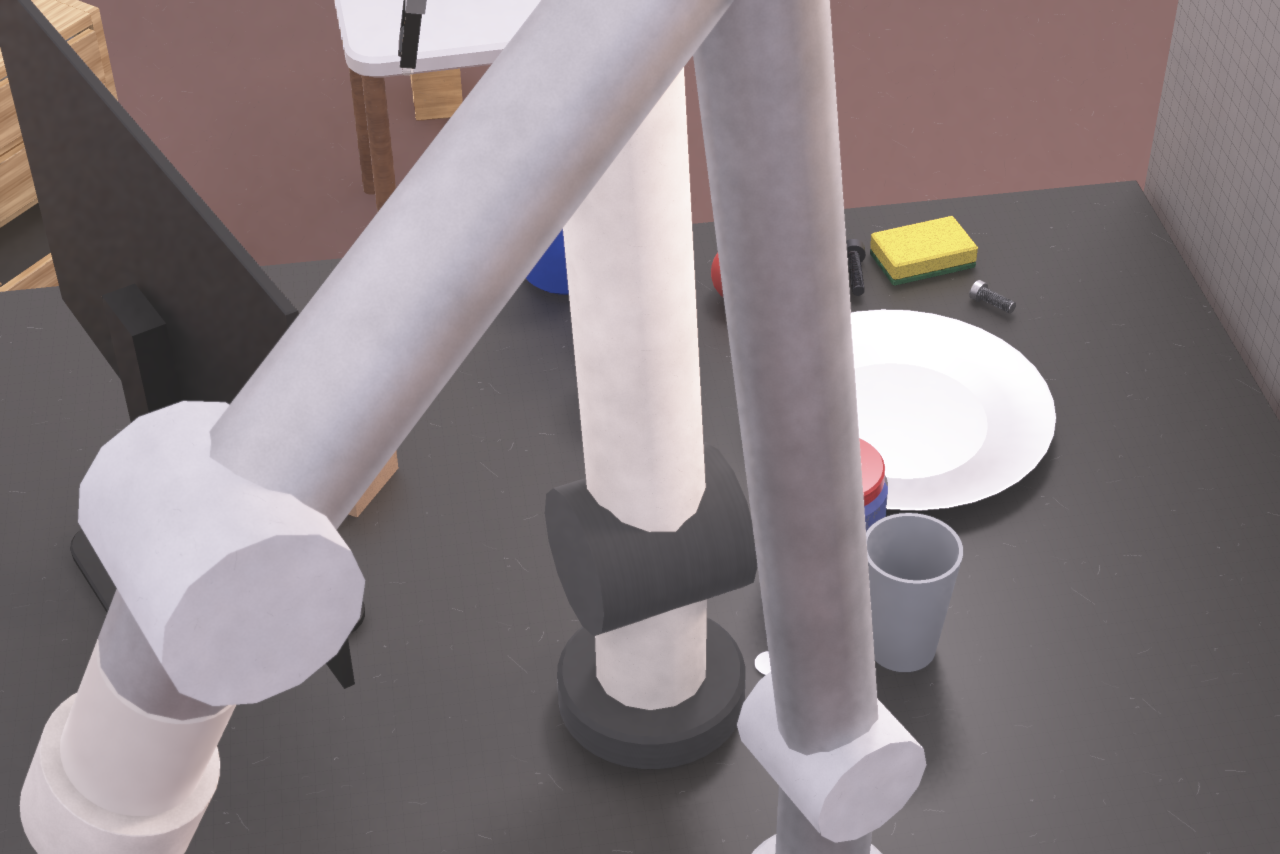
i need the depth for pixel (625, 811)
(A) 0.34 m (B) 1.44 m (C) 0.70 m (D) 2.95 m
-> B
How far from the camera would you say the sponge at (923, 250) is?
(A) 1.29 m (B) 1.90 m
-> B
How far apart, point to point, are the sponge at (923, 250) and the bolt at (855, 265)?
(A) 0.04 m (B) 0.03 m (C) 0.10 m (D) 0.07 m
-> D
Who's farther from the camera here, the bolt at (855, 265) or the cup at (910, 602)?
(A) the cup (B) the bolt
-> B
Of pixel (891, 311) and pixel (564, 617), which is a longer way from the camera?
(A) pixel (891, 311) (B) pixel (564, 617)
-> A
